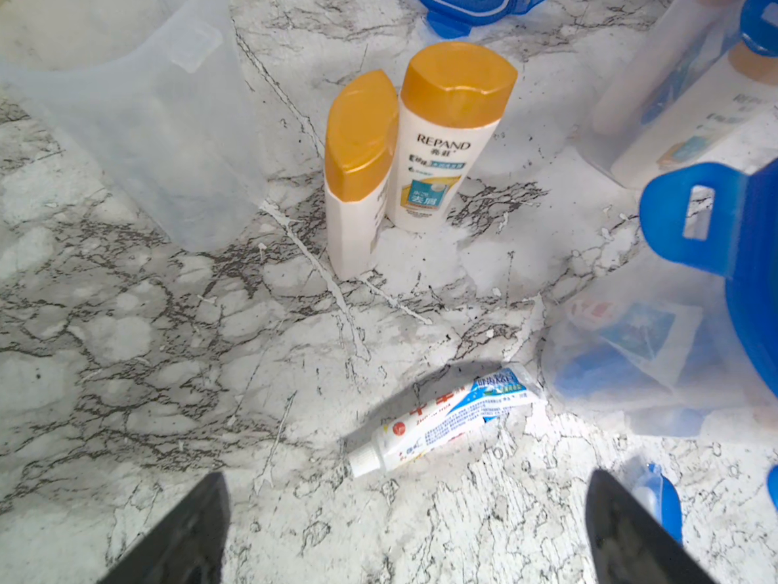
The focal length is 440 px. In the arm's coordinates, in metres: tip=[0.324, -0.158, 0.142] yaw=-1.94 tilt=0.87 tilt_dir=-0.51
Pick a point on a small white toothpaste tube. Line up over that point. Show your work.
Small white toothpaste tube: at (460, 411)
Spot straight below the gripper: (357, 461)
Offset right in the picture: about 0.050 m
Offset up in the picture: about 0.020 m
Picture right, in the arm's axes = (cos(yaw), sin(yaw)) = (cos(-1.94), sin(-1.94)) = (-0.361, -0.933)
Picture up, in the arm's axes = (-sin(yaw), cos(yaw)) = (0.933, -0.361)
Move = offset right * picture right + offset up * picture up = 0.050 * (-0.361, -0.933) + 0.020 * (0.933, -0.361) = (0.001, -0.054) m
Goal = tip + move = (0.324, -0.158) + (0.001, -0.054) = (0.325, -0.212) m
Length of the move = sqrt(0.001^2 + (-0.054)^2) = 0.054 m
Lined up before the move (within 0.02 m)? 0.054 >= 0.02, so no
